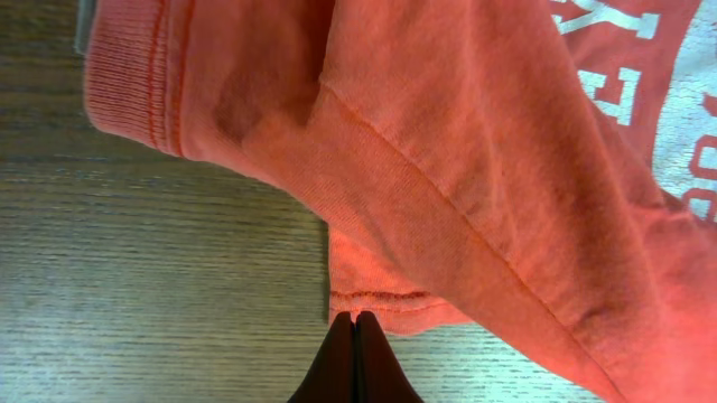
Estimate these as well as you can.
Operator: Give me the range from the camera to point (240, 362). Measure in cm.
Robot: 13.0 centimeters
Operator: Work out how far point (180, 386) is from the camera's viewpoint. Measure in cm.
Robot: 12.9 centimeters
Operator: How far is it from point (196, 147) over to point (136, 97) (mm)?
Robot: 18 millimeters
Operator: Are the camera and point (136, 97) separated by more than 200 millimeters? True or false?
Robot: false
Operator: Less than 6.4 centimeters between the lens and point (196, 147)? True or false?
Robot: false
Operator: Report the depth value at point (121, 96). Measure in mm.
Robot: 91 millimeters
